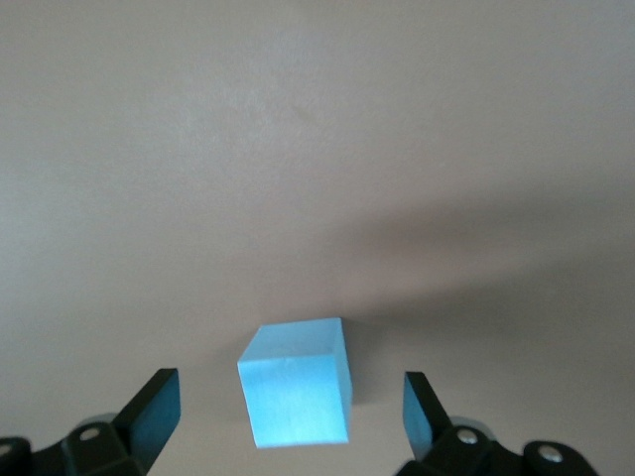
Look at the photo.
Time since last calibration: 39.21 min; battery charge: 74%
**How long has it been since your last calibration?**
It has been 39.21 minutes since the last calibration.

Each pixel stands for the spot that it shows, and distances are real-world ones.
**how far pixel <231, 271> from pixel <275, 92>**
About 131 millimeters

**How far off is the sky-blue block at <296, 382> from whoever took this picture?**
About 218 millimeters

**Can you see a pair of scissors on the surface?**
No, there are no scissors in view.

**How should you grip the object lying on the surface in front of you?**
By two opposite flat sides

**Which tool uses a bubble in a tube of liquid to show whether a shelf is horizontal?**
A spirit level

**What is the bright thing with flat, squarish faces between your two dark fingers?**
A light blue block

